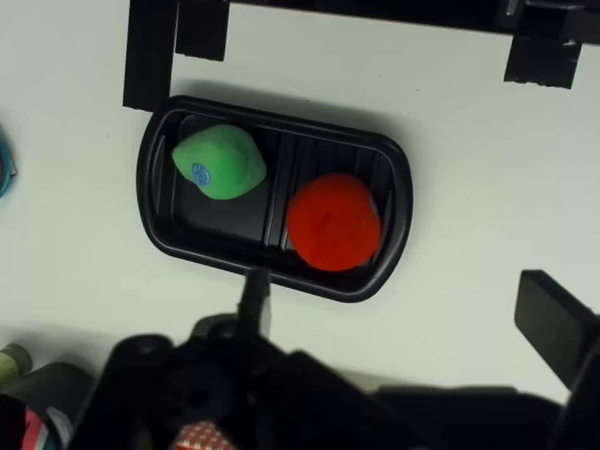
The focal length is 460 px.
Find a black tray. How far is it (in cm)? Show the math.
Position in the image: (339, 293)
Edge pixels: (136, 171), (410, 228)
Apparent span = √((410 - 136)² + (228 - 171)²) = 280 px
Actual span ≈ 25.6 cm
Distance = focal length · actual span / apparent span = 460 · 25.6 / 280 = 42.1 cm
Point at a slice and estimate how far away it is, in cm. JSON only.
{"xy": [30, 430], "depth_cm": 47.5}
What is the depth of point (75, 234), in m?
0.500
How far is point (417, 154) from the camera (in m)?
0.394
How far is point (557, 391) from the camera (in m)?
0.414
